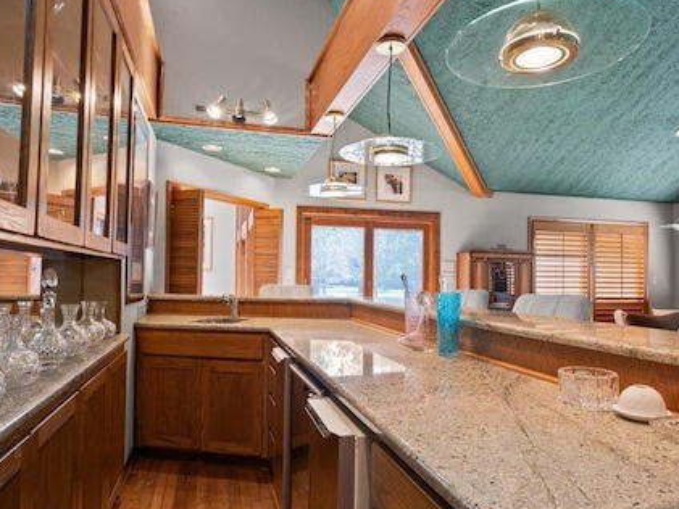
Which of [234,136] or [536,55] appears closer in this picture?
[536,55]

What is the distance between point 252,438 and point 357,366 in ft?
5.15

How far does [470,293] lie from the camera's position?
12.7ft

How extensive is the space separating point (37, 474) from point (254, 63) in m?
3.62

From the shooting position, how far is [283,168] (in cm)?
513

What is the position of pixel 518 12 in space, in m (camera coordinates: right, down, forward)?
(0.66, -0.89, 1.69)

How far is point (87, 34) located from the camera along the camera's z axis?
1.70 metres

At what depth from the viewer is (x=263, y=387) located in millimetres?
2781

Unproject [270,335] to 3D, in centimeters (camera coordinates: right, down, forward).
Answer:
(-43, 51, 280)

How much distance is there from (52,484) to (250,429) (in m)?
1.60

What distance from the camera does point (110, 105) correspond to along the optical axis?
208cm

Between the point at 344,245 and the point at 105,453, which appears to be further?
the point at 344,245

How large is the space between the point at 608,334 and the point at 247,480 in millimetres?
2172

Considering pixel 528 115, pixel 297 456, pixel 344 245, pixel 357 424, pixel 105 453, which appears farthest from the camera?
pixel 344 245

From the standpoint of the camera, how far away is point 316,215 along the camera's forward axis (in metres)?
6.05

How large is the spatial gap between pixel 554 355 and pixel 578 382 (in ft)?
0.95

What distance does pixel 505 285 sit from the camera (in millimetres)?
6151

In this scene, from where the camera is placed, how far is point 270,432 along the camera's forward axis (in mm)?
2598

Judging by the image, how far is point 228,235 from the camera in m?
7.20

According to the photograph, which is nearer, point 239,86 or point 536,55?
point 536,55

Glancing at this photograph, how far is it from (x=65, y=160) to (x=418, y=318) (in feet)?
4.76

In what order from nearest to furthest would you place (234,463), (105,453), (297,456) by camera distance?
(297,456) → (105,453) → (234,463)

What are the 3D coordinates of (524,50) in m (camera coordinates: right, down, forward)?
(0.68, -0.74, 1.67)
